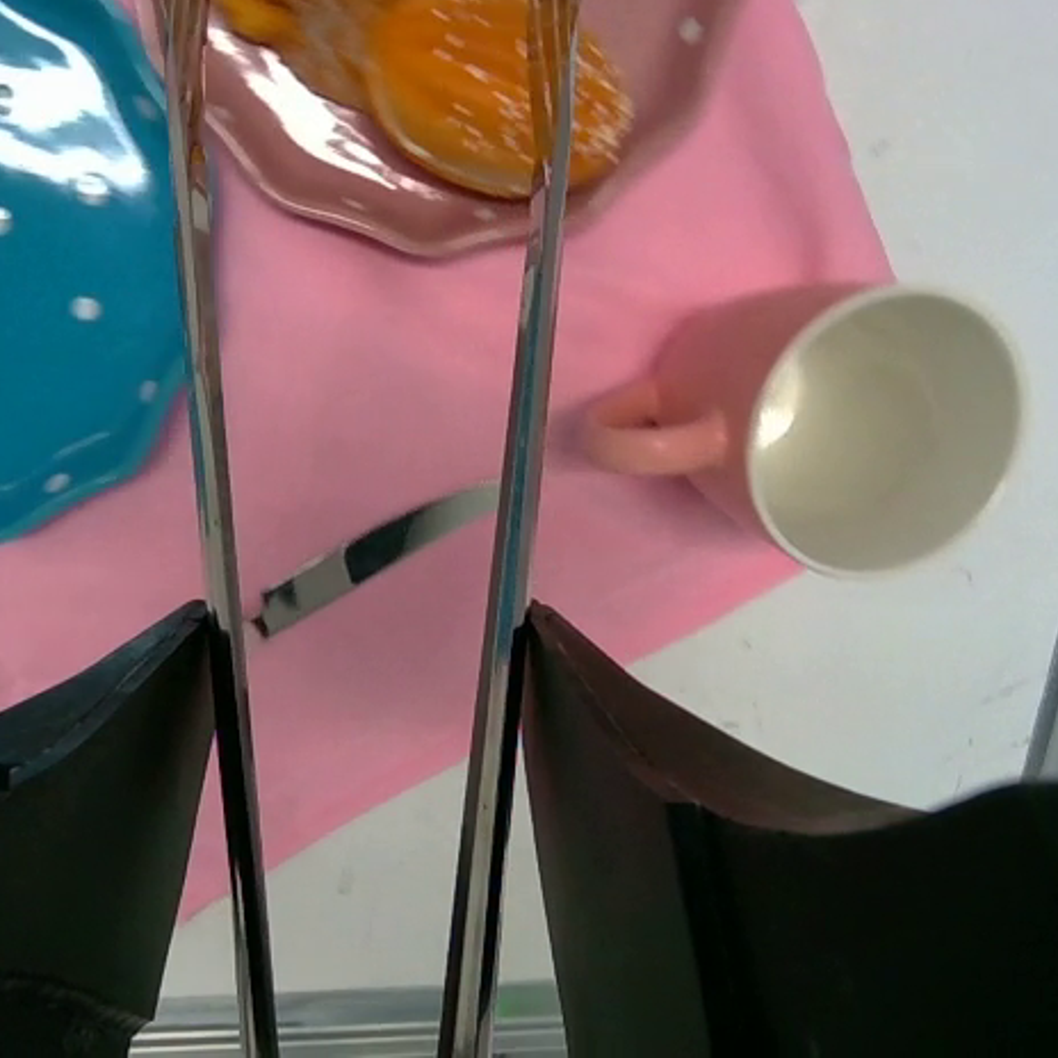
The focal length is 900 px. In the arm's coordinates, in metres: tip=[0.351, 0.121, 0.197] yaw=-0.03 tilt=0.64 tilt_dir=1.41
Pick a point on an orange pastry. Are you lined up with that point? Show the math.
Orange pastry: pixel (498, 90)
Spot straight below the gripper: (341, 445)
Offset right in the picture ≈ 0.044 m
Offset up in the picture ≈ 0.109 m
Picture right, in the arm's axes = (cos(yaw), sin(yaw)) = (cos(-0.03), sin(-0.03)) = (1.000, -0.030)
Picture up, in the arm's axes = (-sin(yaw), cos(yaw)) = (0.030, 1.000)
Move = offset right · picture right + offset up · picture up = 0.044 · (1.000, -0.030) + 0.109 · (0.030, 1.000) = (0.047, 0.108) m
Target = tip + move = (0.351, 0.121) + (0.047, 0.108) = (0.398, 0.229) m
Distance to move = √(0.047² + 0.108²) = 0.118 m
Lined up (within 0.02 m)? 0.118 ≥ 0.02, so no
